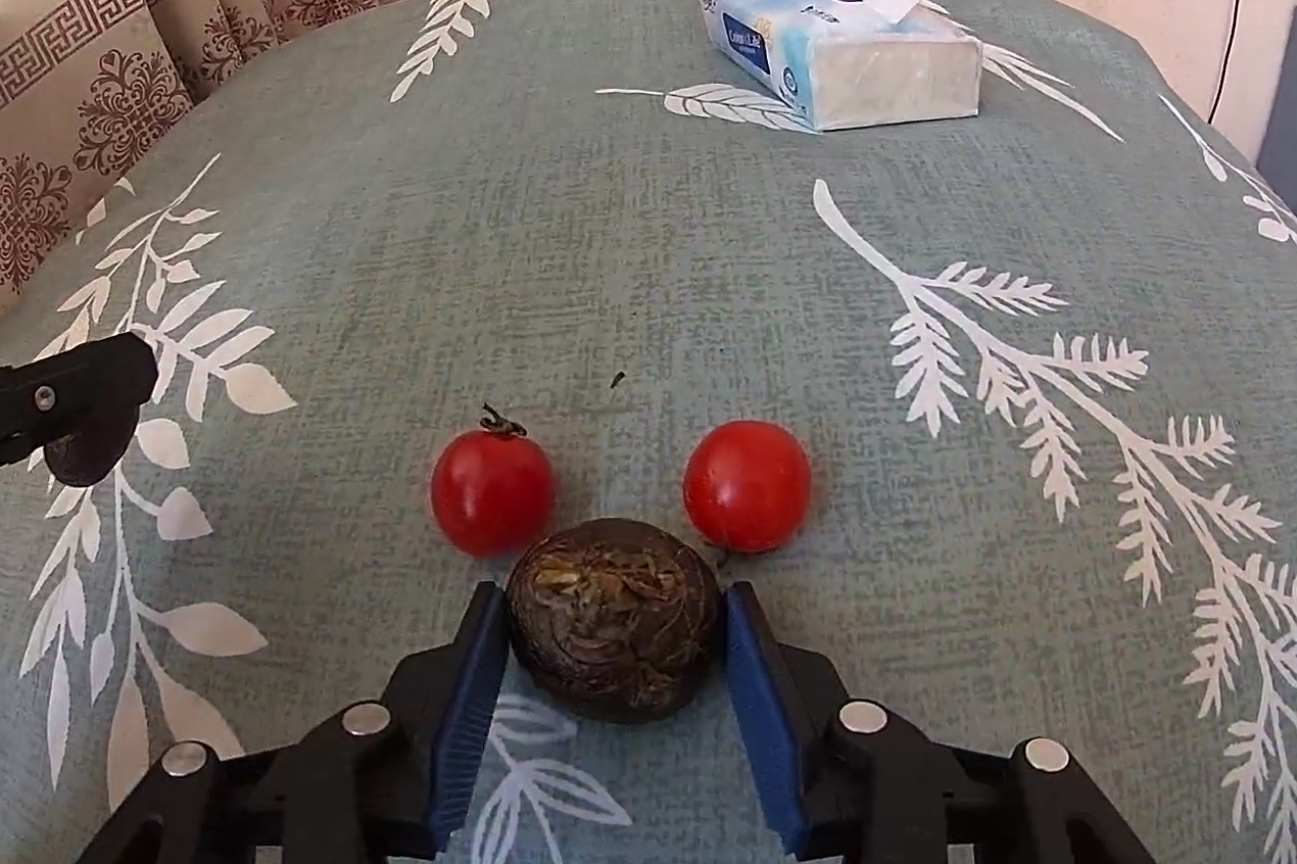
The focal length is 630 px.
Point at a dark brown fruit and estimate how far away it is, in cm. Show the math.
Location: (613, 606)
Edge pixels: (511, 620), (720, 620)
Size in pixels = 720 - 511 = 209 px
Physical size ≈ 3.8 cm
Depth = focal length * physical size / size in pixels = 630 * 3.8 / 209 = 11.5 cm
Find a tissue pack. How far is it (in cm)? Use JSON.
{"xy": [828, 53], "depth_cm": 19.5}
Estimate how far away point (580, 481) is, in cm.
15.0
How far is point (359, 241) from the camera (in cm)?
22.3
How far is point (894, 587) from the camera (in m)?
0.122
